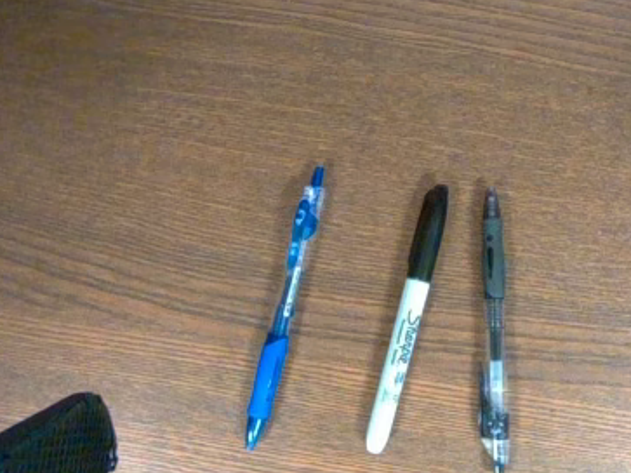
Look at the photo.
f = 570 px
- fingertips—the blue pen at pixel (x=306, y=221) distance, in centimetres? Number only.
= 19.9
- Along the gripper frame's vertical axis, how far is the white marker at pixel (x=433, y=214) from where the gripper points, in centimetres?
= down: 5.1
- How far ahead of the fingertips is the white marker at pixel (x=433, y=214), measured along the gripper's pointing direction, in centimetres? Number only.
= 18.9
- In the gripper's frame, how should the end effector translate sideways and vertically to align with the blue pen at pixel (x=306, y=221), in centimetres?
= left: 4.4, down: 5.4
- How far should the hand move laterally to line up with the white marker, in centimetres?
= right: 2.0
